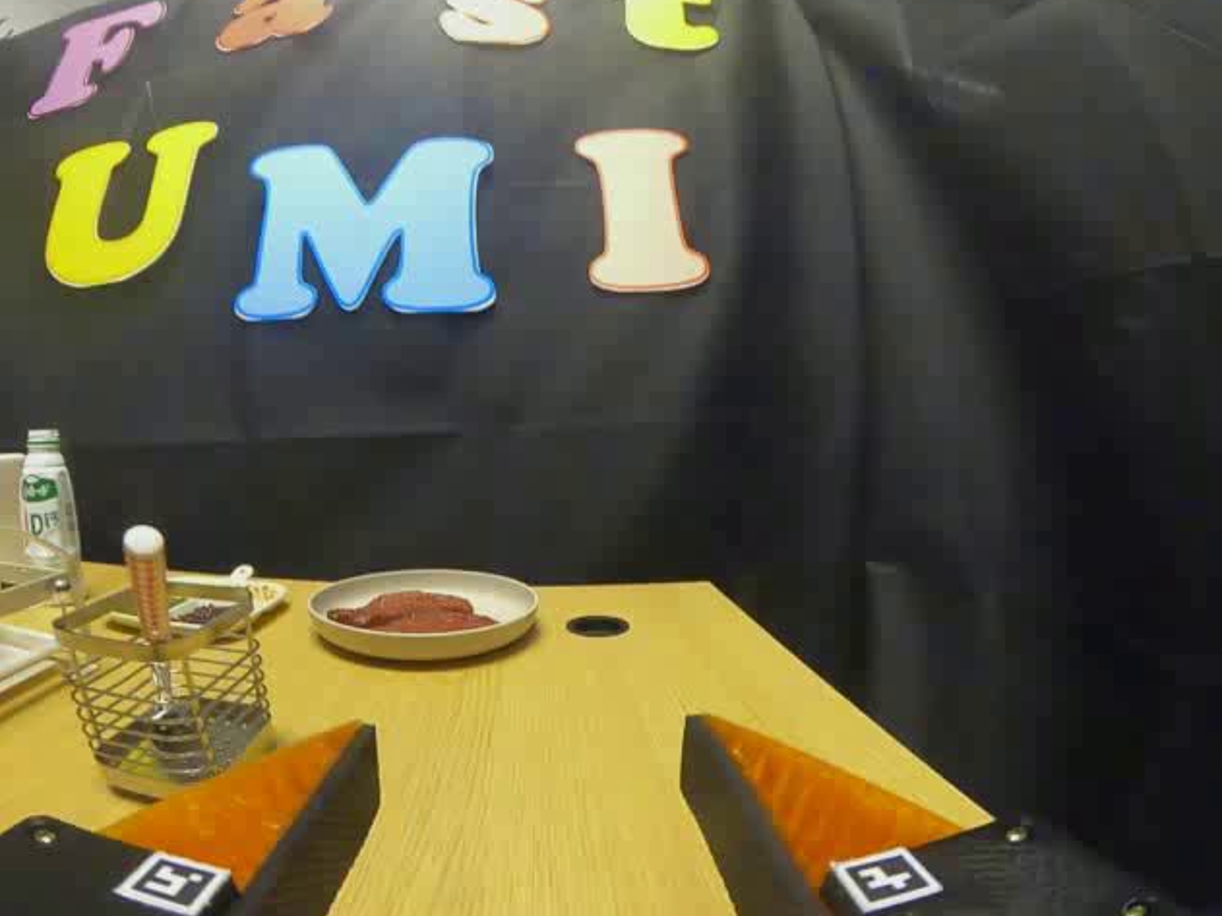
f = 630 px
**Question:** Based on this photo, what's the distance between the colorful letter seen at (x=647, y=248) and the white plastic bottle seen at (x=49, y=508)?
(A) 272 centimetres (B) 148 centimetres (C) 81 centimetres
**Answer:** C

